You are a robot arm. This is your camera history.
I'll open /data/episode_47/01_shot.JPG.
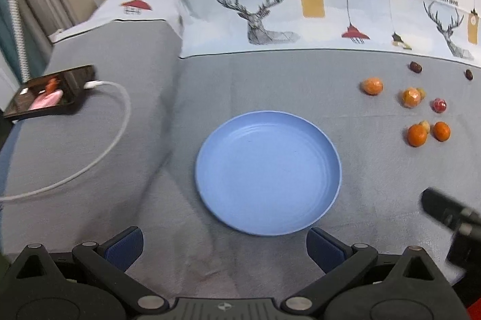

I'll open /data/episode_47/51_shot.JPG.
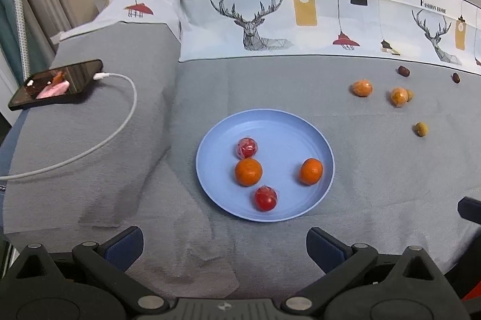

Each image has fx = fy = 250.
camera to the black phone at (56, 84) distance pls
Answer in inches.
10.7 inches.
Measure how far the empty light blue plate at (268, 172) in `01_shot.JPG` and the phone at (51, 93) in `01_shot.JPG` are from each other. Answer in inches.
12.5 inches.
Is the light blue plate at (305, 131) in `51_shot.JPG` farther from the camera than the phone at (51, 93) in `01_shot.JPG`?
Yes.
